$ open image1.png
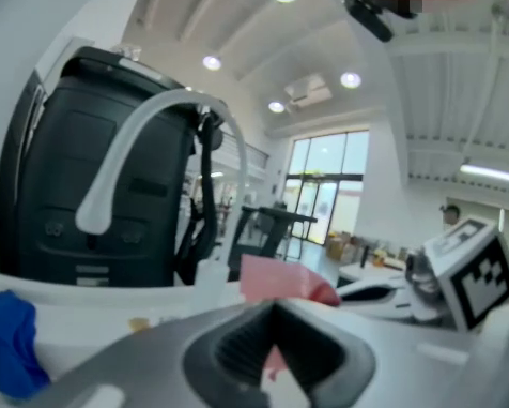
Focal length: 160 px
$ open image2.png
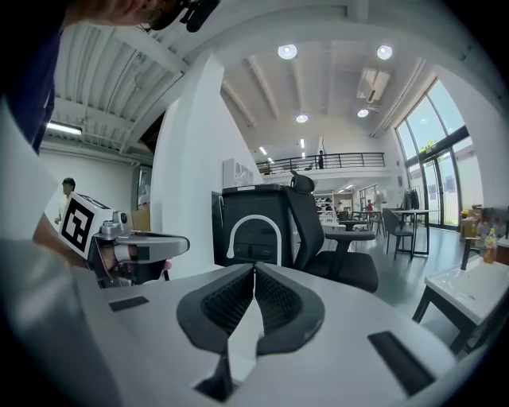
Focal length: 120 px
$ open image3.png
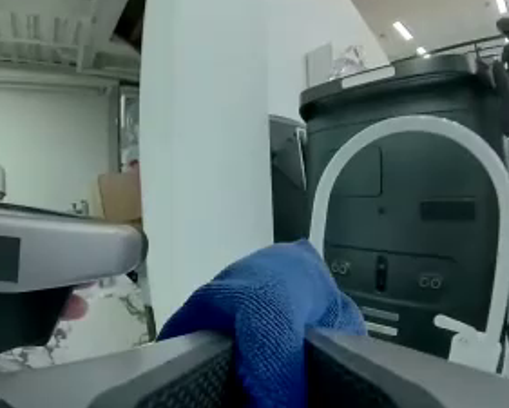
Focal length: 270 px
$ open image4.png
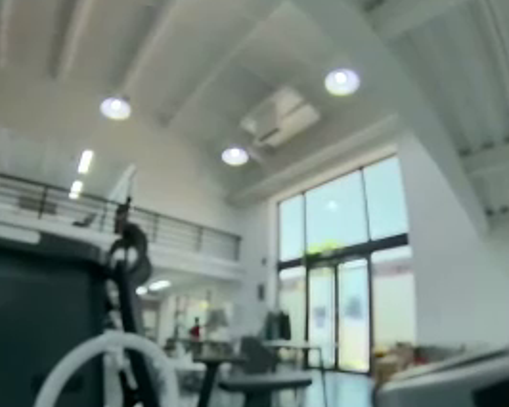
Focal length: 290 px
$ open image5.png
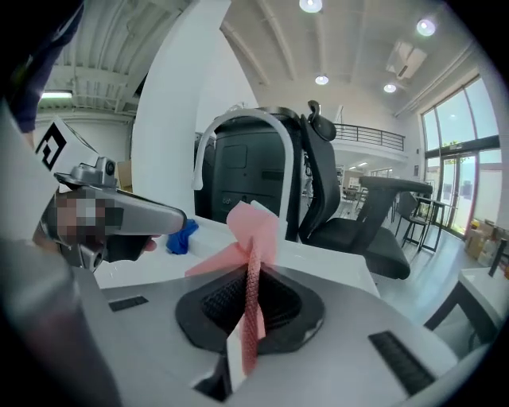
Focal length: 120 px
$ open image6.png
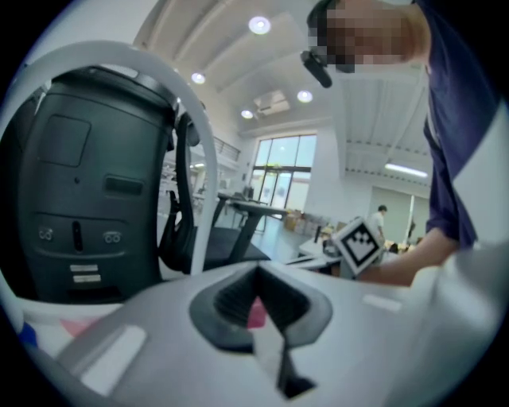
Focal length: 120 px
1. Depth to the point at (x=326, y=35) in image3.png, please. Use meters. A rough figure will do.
2.1 m.
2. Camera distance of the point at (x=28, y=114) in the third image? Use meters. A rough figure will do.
2.8 m.
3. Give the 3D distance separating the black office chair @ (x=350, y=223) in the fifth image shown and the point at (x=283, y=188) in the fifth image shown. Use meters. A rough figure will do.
0.7 m.
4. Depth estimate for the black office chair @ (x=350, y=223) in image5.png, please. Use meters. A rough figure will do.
0.6 m.
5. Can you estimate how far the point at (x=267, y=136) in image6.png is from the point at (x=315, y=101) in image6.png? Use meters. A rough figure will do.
3.0 m.
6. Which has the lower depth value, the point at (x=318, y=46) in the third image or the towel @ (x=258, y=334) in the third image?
The towel @ (x=258, y=334) in the third image.
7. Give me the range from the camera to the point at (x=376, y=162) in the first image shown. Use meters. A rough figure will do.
3.8 m.
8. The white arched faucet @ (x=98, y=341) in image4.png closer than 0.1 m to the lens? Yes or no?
No.
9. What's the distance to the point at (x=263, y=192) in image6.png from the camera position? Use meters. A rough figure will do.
5.9 m.
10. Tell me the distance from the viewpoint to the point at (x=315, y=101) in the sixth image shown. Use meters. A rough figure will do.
3.5 m.
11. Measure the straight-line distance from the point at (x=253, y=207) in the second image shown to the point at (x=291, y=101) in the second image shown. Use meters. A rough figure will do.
6.1 m.
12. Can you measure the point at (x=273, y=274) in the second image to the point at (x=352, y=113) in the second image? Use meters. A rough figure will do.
7.3 m.
